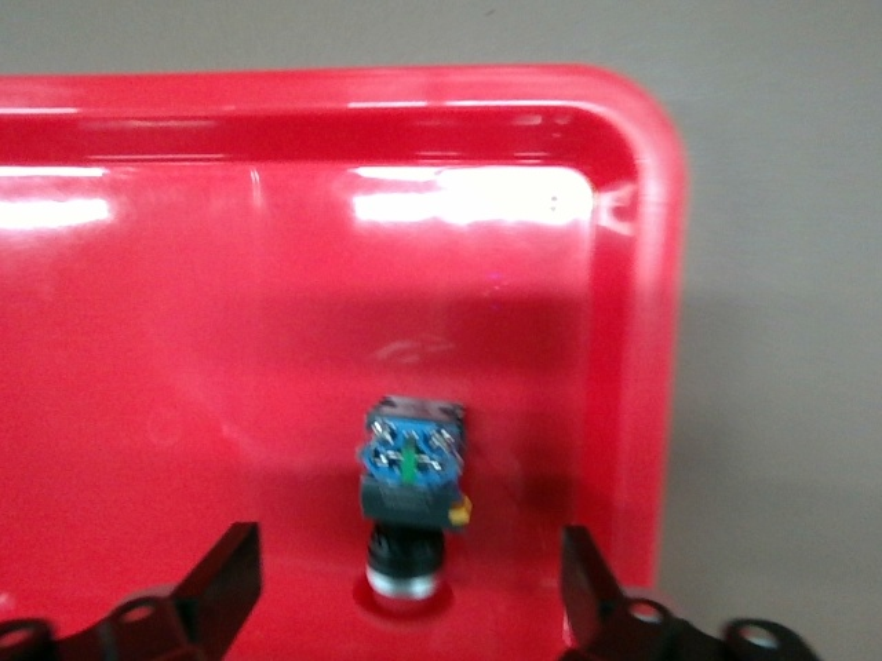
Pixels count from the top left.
(1) What do the fingertips have to move, sideways, up/down and forward/back, to reach the red tray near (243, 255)? Tell me briefly.
Solution: Estimate: 68 mm left, 90 mm up and 51 mm forward.
